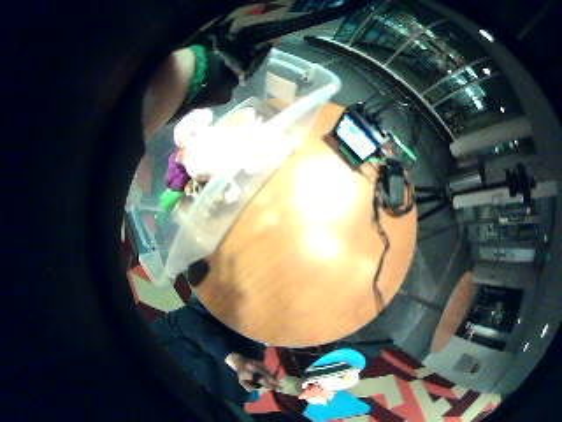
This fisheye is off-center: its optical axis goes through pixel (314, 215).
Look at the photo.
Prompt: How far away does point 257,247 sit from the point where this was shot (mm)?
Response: The camera is 280mm from point 257,247.

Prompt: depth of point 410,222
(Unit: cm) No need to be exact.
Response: 41cm, roughly.

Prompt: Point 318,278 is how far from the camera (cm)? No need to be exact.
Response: It's 31cm away.

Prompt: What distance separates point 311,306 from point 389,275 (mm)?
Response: Close to 260mm.

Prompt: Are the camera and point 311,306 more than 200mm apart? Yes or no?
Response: Yes

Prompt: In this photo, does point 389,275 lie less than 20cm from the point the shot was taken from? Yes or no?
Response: No

